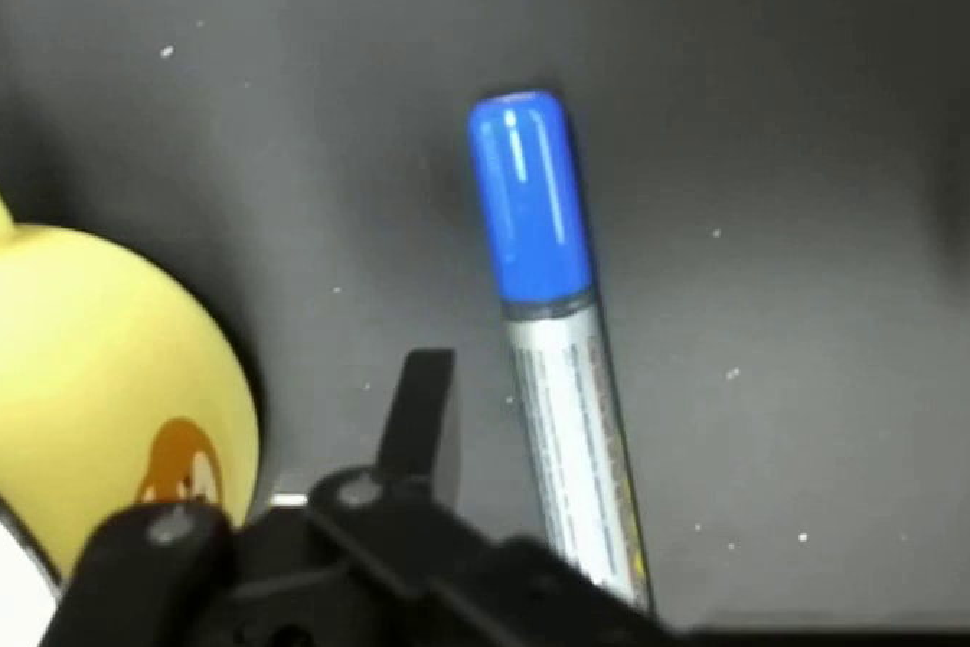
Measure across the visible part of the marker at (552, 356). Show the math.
True span: about 1.8 cm
Edges: (513, 364), (605, 347)
Apparent span = sqrt((605 - 513)^2 + (364 - 347)^2) = 94 px
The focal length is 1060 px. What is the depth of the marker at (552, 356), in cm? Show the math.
Depth = focal length * true span / apparent span = 1060 * 1.8 / 94 = 20.3 cm
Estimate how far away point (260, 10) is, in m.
0.195
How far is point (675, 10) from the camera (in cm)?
19.1
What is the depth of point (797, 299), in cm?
20.6
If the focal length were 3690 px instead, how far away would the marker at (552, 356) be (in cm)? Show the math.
Depth = focal length * true span / apparent span = 3690 * 1.8 / 94 = 70.7 cm
